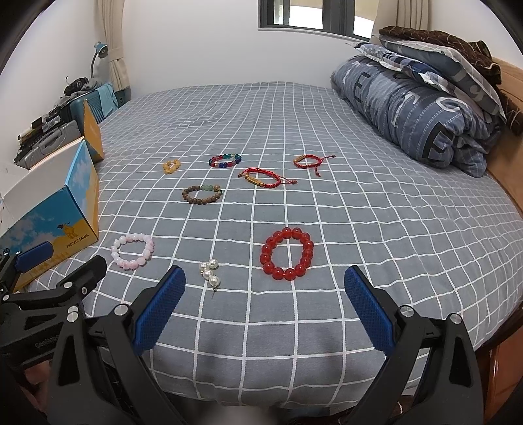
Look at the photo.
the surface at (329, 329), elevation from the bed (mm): 0
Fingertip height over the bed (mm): 88
